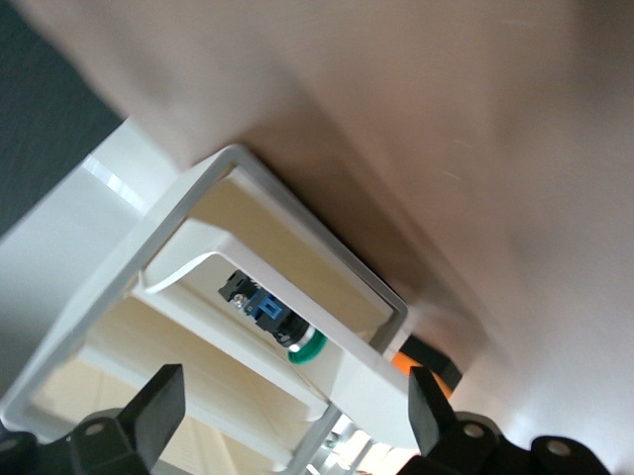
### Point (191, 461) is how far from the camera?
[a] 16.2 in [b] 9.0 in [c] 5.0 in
a

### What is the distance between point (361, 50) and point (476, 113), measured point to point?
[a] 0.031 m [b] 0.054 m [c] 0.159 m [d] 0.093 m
b

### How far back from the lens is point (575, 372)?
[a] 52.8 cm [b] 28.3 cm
b

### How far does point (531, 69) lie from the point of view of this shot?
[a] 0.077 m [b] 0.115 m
b

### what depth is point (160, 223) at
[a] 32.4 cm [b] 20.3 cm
a

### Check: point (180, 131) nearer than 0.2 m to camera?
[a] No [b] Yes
a

